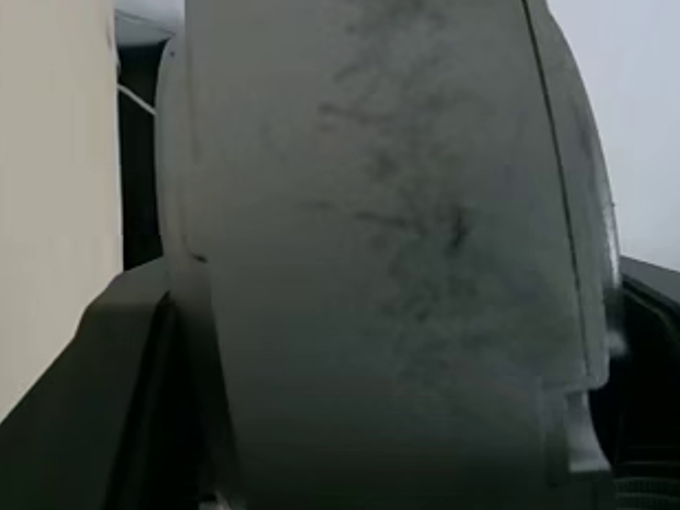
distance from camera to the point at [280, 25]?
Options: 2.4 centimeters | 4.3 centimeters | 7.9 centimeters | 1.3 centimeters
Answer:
7.9 centimeters
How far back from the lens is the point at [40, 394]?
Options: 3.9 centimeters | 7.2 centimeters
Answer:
7.2 centimeters
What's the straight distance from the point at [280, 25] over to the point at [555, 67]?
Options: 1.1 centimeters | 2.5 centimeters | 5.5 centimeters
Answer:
2.5 centimeters
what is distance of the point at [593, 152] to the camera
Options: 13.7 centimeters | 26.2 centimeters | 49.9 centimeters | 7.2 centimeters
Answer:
7.2 centimeters
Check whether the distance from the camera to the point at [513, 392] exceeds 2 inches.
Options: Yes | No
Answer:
Yes
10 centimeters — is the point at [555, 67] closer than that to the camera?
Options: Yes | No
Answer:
Yes
